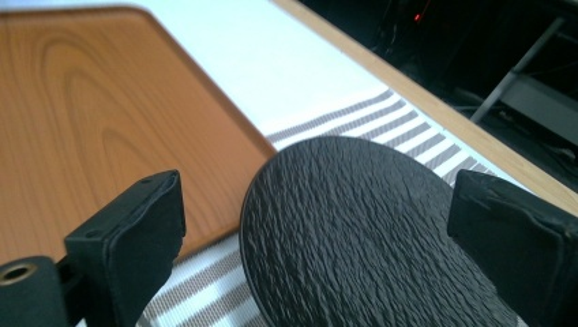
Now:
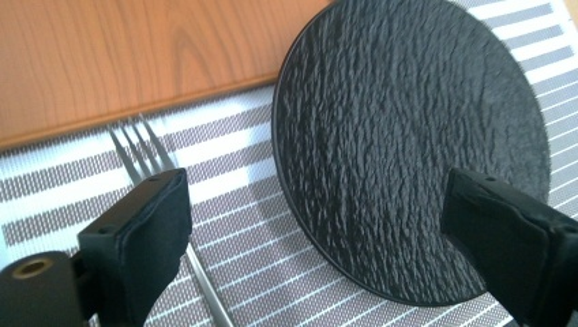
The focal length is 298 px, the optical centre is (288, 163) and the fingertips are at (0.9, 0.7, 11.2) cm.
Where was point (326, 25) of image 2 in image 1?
[268, 175]
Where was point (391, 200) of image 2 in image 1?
[373, 306]
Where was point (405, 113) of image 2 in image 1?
[355, 224]
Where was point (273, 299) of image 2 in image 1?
out of view
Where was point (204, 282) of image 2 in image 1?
out of view
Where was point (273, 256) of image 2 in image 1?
out of view
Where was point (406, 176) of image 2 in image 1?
[377, 278]
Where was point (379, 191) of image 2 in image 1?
[358, 299]
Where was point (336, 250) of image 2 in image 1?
out of view
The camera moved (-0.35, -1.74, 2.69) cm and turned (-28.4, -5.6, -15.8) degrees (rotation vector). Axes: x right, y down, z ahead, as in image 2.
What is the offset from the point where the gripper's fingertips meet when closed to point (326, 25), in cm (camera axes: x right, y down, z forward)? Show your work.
Same point in image 1: (268, 175)
Lens distortion: small
Corrected for the turn = (268, 175) rotated by (28.4, 5.6, 15.8) degrees = (316, 17)
Disparity in x = 316 − 326 = -10 px
Pixels from centre = 316 − 288 = 28 px
Depth = (focal length × move right − pixels from centre × move ahead) ÷ disparity = (298 × (-0.35) − 28 × 2.69) ÷ (-10) = (-104.3 − 75.32) ÷ (-10) = -179.62 ÷ (-10) = 18.0 cm
Right of the camera = (x − centre x) × depth ÷ focal length = (326 − 288) × 18.0 ÷ 298 = 2.3 cm
Down from the camera = (y − centre y) × depth ÷ focal length = (25 − 163) × 18.0 ÷ 298 = -8.3 cm
From the fingertips = (right, down, depth) − fingertips = (2.3, -8.3, 18.0) − (0.9, 0.7, 11.2) = (1.4, -9.0, 6.8) cm
If I closed now, would that point be between the fingertips? no
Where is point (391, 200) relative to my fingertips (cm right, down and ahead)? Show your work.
Same point in image 1: (373, 306)
Lens distortion: small
Corrected for the turn = (373, 306) rotated by (28.4, 5.6, 15.8) degrees = (374, 171)
Disparity in y = 171 − 200 = -29 px
Pixels from centre = 171 − 163 = 8 px
Depth = (focal length × move down − pixels from centre × move ahead) ÷ disparity = (298 × (-1.74) − 8 × 2.69) ÷ (-29) = (-518.52 − 21.52) ÷ (-29) = -540.04 ÷ (-29) = 18.6 cm
Right of the camera = (x − centre x) × depth ÷ focal length = (391 − 288) × 18.6 ÷ 298 = 6.4 cm
Down from the camera = (y − centre y) × depth ÷ focal length = (200 − 163) × 18.6 ÷ 298 = 2.3 cm
From the fingertips = (right, down, depth) − fingertips = (6.4, 2.3, 18.6) − (0.9, 0.7, 11.2) = (5.5, 1.6, 7.4) cm
If I closed now, would that point be between the fingertips? no
